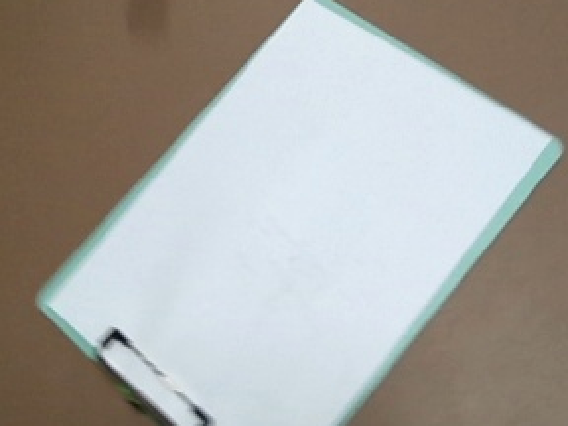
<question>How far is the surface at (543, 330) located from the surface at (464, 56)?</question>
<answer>196 mm</answer>
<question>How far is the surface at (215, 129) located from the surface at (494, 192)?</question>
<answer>201 mm</answer>
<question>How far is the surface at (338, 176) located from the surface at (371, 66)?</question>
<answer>88 mm</answer>
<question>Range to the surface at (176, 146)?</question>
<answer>558 mm</answer>
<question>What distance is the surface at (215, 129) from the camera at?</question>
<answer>556 mm</answer>
